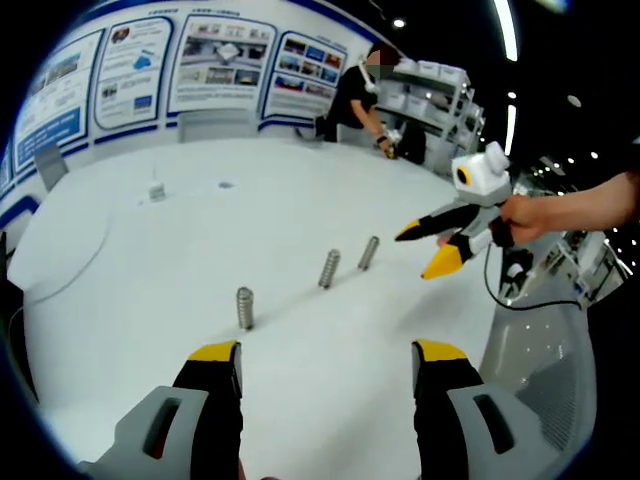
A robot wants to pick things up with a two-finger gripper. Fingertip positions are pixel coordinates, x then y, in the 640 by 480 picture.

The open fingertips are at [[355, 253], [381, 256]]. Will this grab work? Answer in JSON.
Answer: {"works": true}

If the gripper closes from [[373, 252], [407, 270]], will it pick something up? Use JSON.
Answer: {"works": false, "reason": "finger_hits_object"}

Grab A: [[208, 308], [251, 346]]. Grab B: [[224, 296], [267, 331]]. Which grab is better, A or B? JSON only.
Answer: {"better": "B", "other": "misses"}

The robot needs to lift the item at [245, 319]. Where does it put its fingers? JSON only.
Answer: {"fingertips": [[227, 306], [266, 316]]}

